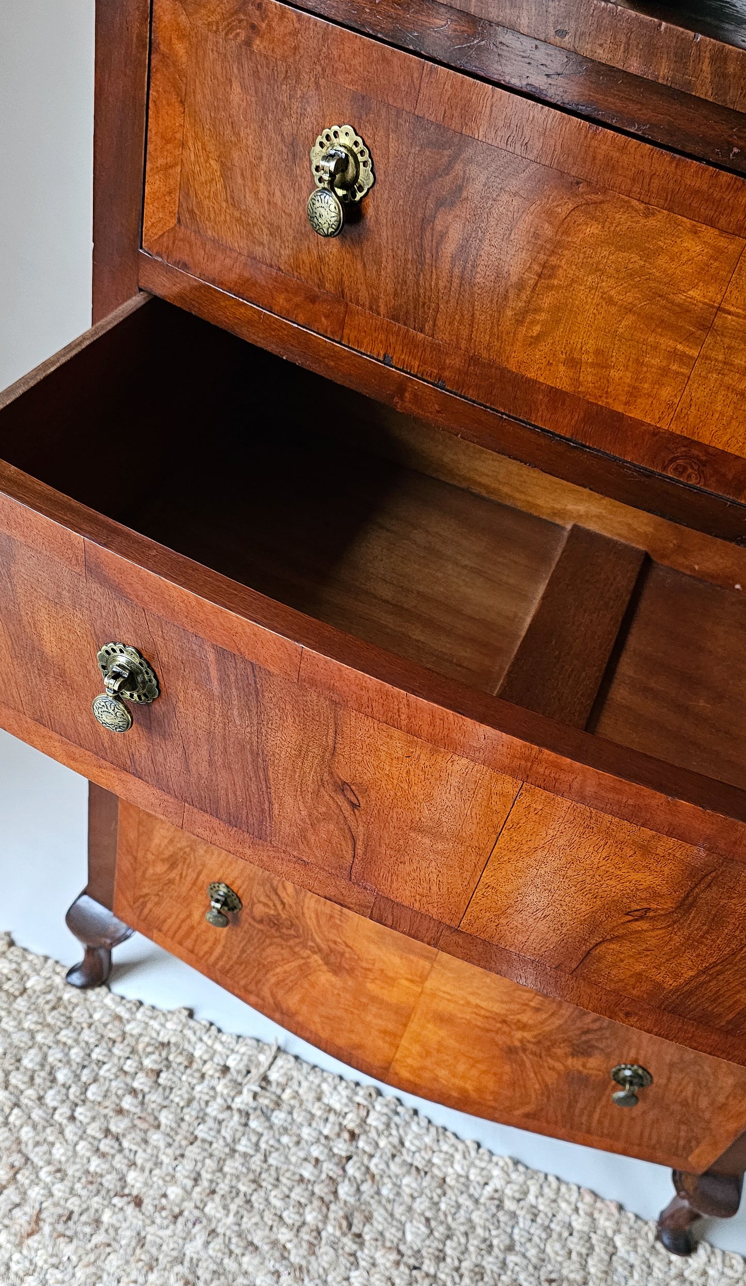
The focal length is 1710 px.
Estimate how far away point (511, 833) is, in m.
0.980
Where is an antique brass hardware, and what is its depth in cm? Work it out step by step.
Pixel: (337, 178)
Endpoints: (326, 236), (349, 125)
Apparent size = sqrt((349 - 326)^2 + (236 - 125)^2) = 113 px
Real size ≈ 6.7 cm
Distance = focal length * real size / apparent size = 1710 * 6.7 / 113 = 101.4 cm
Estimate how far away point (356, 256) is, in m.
1.034
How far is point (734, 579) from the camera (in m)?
1.201
